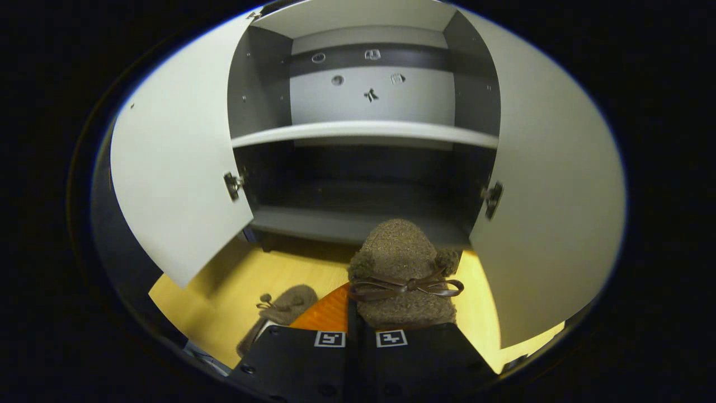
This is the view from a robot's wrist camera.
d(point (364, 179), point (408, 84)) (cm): 35.5
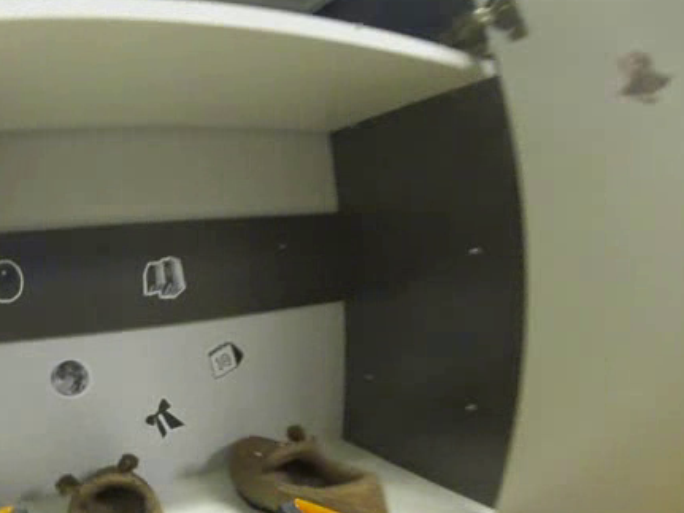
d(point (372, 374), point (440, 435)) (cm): 12.6
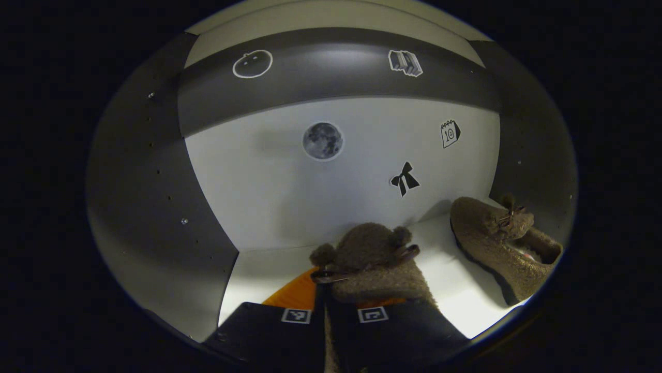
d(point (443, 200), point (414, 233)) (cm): 7.2
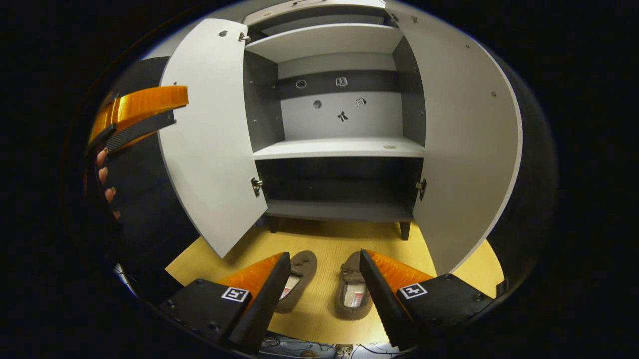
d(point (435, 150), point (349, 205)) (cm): 30.2
